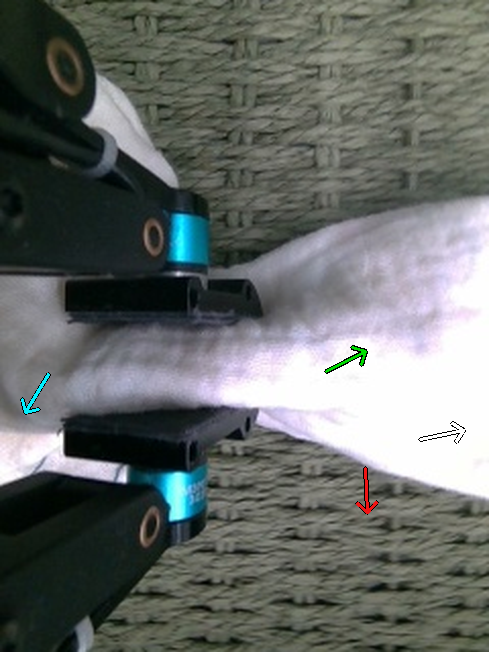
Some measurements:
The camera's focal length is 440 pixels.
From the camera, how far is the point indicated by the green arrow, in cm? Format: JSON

{"estimate_cm": 10.2}

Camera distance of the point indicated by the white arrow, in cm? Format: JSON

{"estimate_cm": 12.0}

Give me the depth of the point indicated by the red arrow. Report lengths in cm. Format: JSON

{"estimate_cm": 13.0}

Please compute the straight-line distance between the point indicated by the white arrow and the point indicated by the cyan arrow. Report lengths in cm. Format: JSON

{"estimate_cm": 10.9}

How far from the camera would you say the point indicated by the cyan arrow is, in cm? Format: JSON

{"estimate_cm": 9.1}

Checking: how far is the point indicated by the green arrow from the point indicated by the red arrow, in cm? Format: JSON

{"estimate_cm": 5.6}

